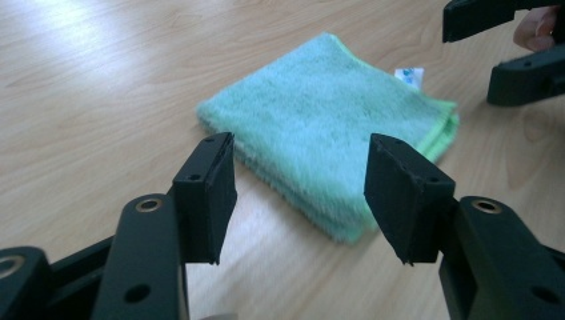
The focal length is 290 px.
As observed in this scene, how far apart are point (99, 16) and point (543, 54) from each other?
31.0cm

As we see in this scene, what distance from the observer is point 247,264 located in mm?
145

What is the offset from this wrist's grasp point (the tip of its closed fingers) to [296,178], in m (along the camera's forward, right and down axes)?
(0.043, -0.002, 0.008)

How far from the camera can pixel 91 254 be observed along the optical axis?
0.067m

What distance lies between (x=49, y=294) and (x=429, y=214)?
0.292 ft

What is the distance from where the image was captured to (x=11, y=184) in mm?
156

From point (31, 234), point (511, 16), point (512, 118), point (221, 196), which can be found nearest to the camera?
point (221, 196)

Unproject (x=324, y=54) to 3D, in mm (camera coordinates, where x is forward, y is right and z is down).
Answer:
(214, 31, -79)

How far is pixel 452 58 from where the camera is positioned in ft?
0.894

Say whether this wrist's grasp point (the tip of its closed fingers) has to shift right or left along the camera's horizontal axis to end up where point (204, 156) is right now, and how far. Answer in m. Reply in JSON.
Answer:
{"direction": "left", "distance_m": 0.034}

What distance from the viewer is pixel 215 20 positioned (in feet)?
0.869

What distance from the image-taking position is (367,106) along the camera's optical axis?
0.629ft

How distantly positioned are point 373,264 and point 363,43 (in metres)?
0.204

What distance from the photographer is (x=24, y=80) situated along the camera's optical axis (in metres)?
0.199

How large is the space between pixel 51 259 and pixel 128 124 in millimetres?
87

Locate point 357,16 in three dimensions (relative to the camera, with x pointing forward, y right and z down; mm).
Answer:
(297, 77, -148)

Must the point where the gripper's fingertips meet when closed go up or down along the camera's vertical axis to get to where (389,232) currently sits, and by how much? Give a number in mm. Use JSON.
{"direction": "down", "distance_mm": 21}

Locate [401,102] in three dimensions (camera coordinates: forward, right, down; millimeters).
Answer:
(197, 81, -40)

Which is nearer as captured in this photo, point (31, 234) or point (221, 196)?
point (221, 196)

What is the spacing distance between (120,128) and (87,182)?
0.040 m

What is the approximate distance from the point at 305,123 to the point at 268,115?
0.023 m

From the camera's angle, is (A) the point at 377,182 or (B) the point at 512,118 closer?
(A) the point at 377,182

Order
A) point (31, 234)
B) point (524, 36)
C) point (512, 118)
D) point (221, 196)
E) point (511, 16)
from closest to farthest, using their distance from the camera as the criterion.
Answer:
point (221, 196) < point (31, 234) < point (511, 16) < point (524, 36) < point (512, 118)

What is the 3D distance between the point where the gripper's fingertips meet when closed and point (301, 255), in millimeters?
62

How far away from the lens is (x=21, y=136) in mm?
173

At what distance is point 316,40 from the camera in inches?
8.73

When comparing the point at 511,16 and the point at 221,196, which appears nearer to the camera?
the point at 221,196
